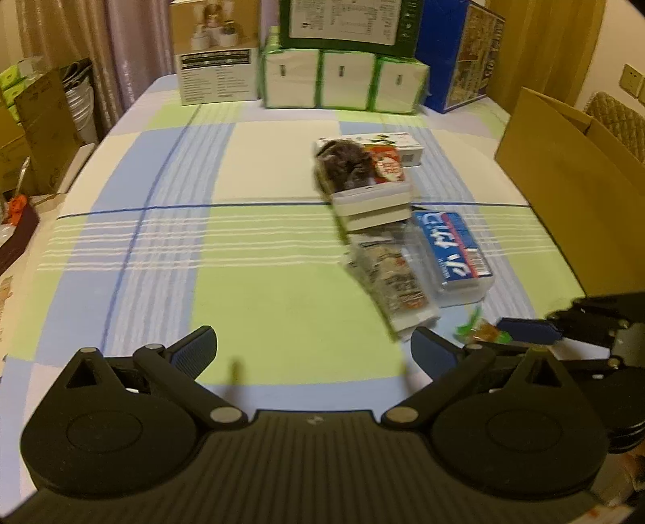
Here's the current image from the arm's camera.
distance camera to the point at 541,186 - 29.3 centimetres.
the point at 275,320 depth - 20.8 centimetres.
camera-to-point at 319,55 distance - 35.4 centimetres.
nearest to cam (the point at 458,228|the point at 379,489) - The point at 379,489.
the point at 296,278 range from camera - 23.2 centimetres.
